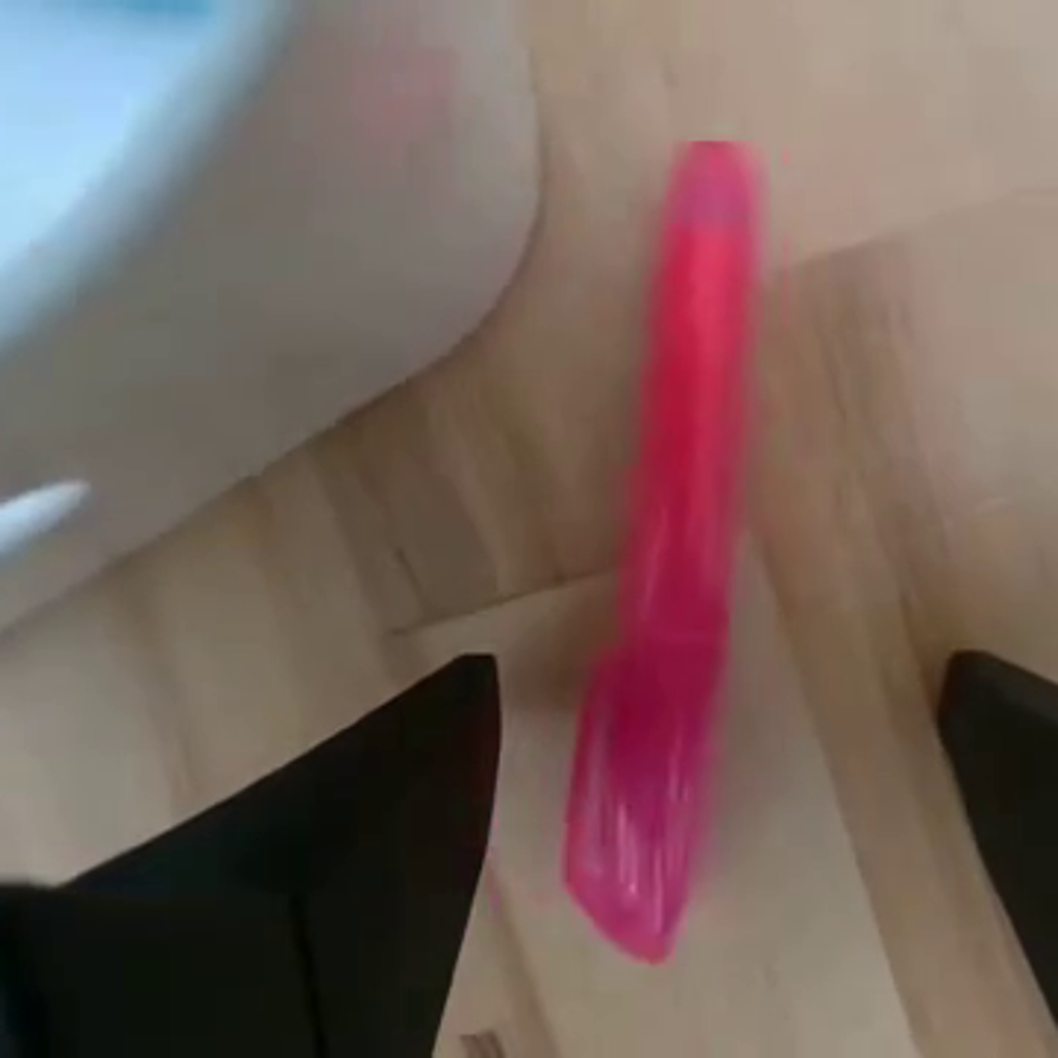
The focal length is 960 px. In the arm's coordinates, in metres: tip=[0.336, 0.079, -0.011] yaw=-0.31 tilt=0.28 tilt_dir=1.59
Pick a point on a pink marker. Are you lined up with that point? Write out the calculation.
Pink marker: pixel (671, 530)
Spot straight below the gripper: (736, 703)
Offset right in the image: about -0.006 m
Offset up in the image: about 0.020 m
Image right, in the arm's axes = (cos(yaw), sin(yaw)) = (cos(-0.31), sin(-0.31)) = (0.952, -0.305)
Image up, in the arm's axes = (-sin(yaw), cos(yaw)) = (0.305, 0.952)
Move = offset right * image right + offset up * image up = -0.006 * (0.952, -0.305) + 0.020 * (0.305, 0.952) = (0.000, 0.021) m
Goal = tip + move = (0.336, 0.079) + (0.000, 0.021) = (0.336, 0.100) m
Distance to move = sqrt(0.000^2 + 0.021^2) = 0.021 m
Lined up (within 0.02 m)? 0.021 >= 0.02, so no
